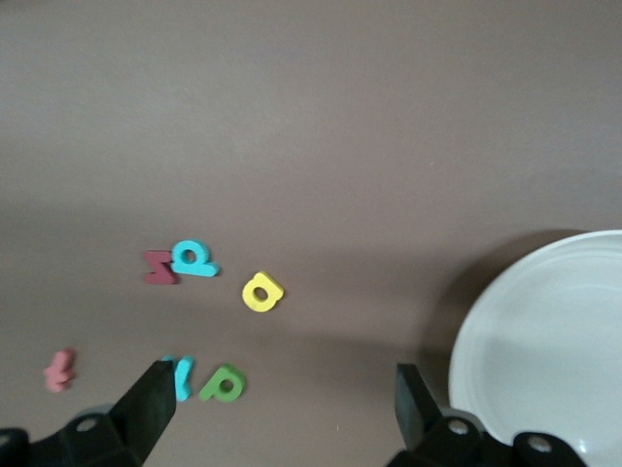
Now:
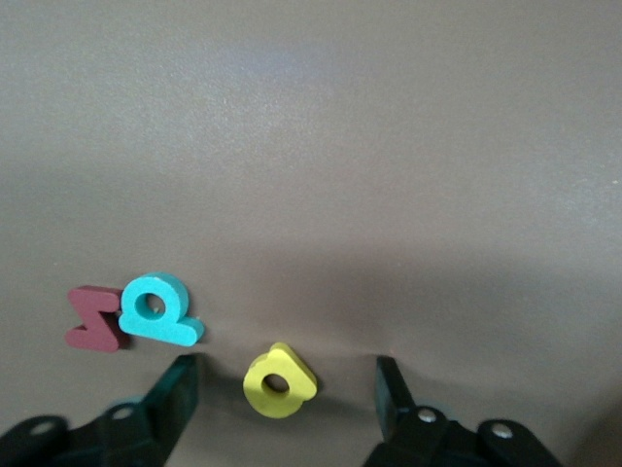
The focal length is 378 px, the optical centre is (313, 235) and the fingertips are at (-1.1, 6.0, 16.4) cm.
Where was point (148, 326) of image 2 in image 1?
[187, 268]
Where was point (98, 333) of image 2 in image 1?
[160, 274]
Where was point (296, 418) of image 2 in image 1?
[272, 311]
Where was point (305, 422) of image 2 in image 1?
[277, 314]
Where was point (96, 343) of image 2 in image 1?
[159, 280]
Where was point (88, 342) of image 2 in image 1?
[155, 280]
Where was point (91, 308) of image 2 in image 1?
[155, 261]
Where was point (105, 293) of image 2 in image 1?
[162, 252]
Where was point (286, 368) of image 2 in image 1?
[265, 283]
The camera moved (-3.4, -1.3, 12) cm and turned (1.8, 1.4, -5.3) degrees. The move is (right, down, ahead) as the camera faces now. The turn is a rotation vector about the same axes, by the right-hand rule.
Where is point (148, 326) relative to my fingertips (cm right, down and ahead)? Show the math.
Match in image 1: (187, 268)
Lens distortion: small
With the camera's turn undone = (187, 268) rotated by (-1.8, -1.4, 5.3) degrees = (173, 268)
Parallax in y = 268 - 326 = -58 px
Pixels from centre = 268 - 235 = 33 px
Depth = (focal length * move down - pixels from centre * move ahead) / parallax = (378 * (-1.3) - 33 * 12) / (-58) = (-491.4 - 396) / (-58) = -887.4 / (-58) = 15.3 cm
Right of the camera = (x - centre x) * depth / focal length = (148 - 313) * 15.3 / 378 = -6.7 cm
Down from the camera = (y - centre y) * depth / focal length = (326 - 235) * 15.3 / 378 = 3.7 cm
Offset = (right, down, depth) - fingertips = (-6.7, 3.7, 15.3) - (-1.1, 6.0, 16.4) = (-5.6, -2.3, -1.1) cm
Between the fingers? no
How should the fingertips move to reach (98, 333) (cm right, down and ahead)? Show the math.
Match in image 1: (160, 274)
Lens distortion: small
With the camera's turn undone = (160, 274) rotated by (-1.8, -1.4, 5.3) degrees = (145, 272)
Parallax in y = 272 - 333 = -61 px
Pixels from centre = 272 - 235 = 37 px
Depth = (focal length * move down - pixels from centre * move ahead) / parallax = (378 * (-1.3) - 37 * 12) / (-61) = (-491.4 - 444) / (-61) = -935.4 / (-61) = 15.3 cm
Right of the camera = (x - centre x) * depth / focal length = (98 - 313) * 15.3 / 378 = -8.7 cm
Down from the camera = (y - centre y) * depth / focal length = (333 - 235) * 15.3 / 378 = 4.0 cm
Offset = (right, down, depth) - fingertips = (-8.7, 4.0, 15.3) - (-1.1, 6.0, 16.4) = (-7.6, -2.0, -1.1) cm
Between the fingers? no
